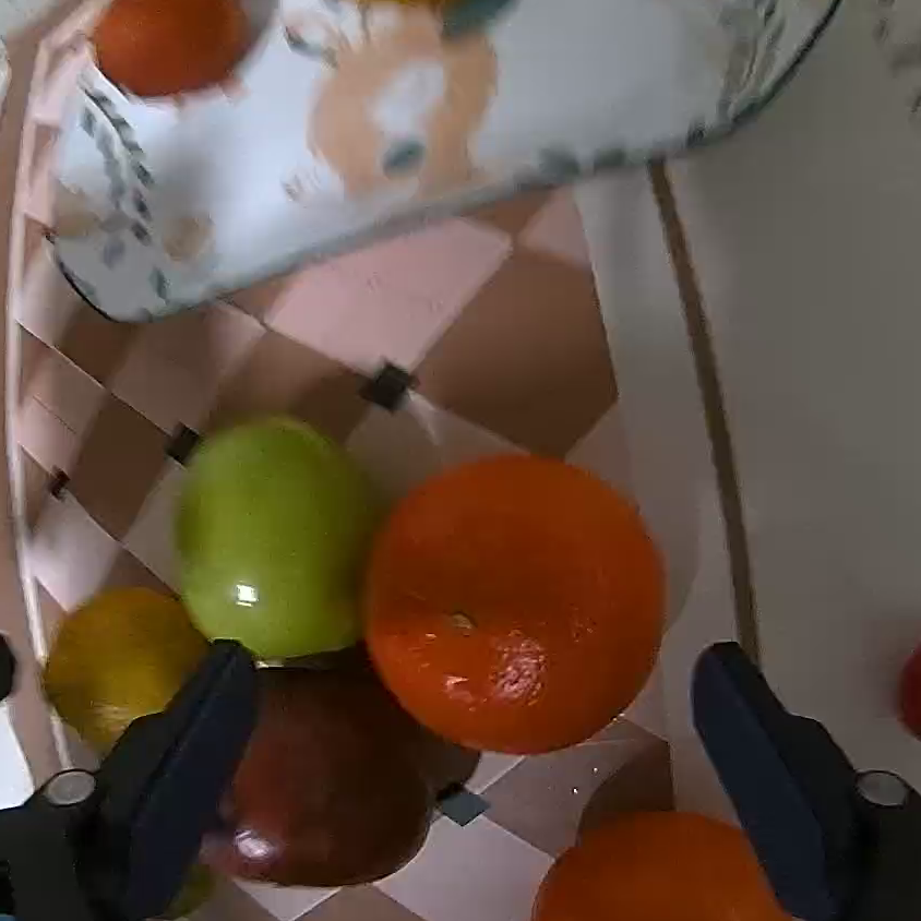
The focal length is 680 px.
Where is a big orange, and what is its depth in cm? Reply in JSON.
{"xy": [517, 588], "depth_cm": 12.3}
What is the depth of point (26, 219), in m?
0.27
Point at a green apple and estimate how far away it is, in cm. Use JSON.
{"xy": [274, 519], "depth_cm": 14.4}
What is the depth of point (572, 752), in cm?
16.6
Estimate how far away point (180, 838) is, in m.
0.07
